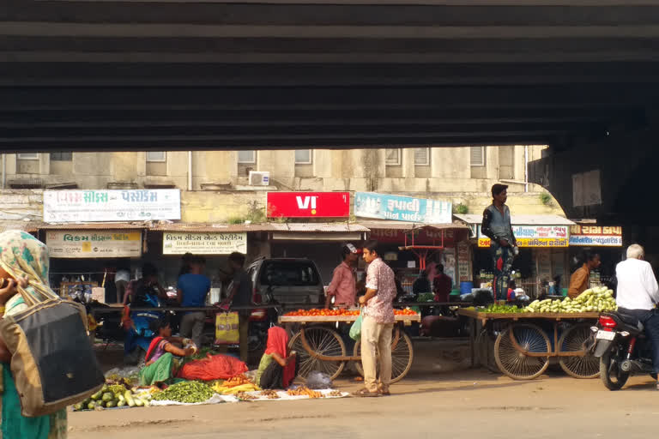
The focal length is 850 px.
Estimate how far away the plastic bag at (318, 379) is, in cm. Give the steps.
Opposite edges: (306, 380), (331, 380)
True span ≈ 35.0 cm
Span in the image = 331 - 306 = 25 px
Depth = focal length × true span / span in the image = 850 × 35.0 / 25 = 1190.0 cm
